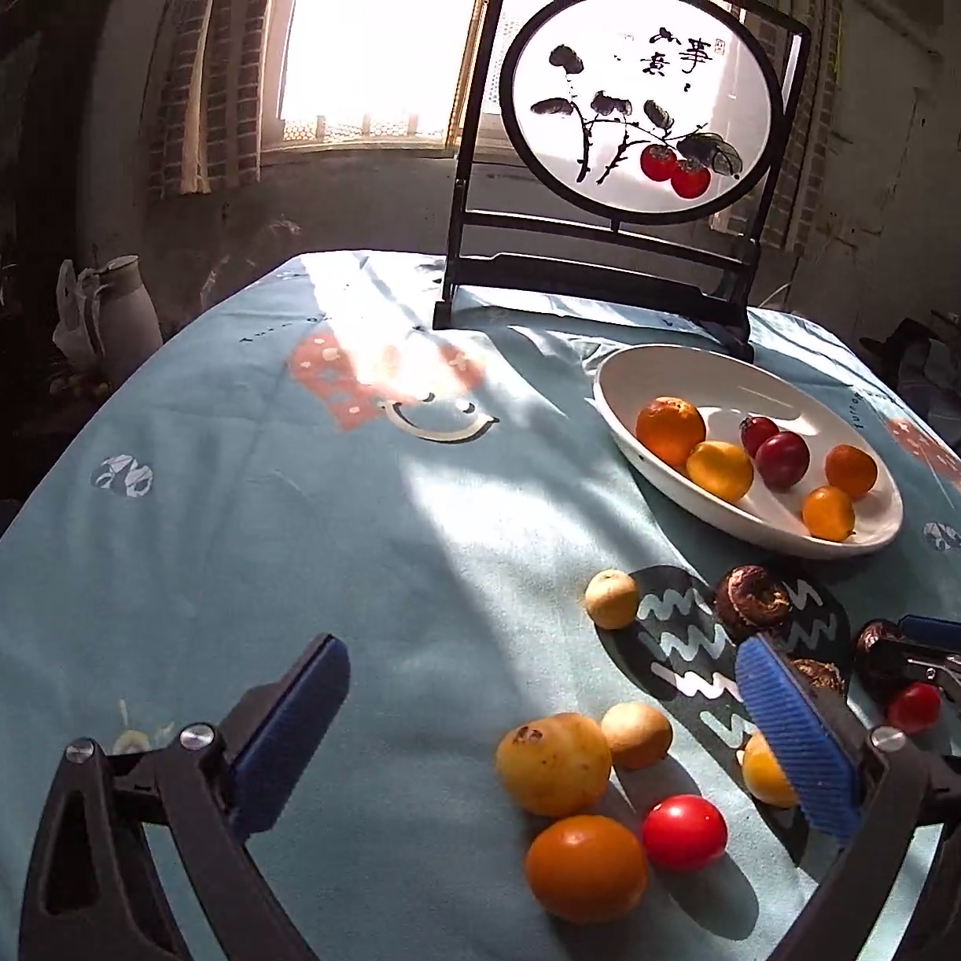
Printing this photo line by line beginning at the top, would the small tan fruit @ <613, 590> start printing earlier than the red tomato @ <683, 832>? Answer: yes
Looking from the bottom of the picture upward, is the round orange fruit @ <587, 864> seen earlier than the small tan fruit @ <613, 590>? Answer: yes
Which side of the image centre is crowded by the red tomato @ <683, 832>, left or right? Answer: right
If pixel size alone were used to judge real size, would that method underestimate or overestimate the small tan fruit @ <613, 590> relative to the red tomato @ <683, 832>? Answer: underestimate
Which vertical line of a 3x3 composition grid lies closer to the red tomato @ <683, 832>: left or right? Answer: right
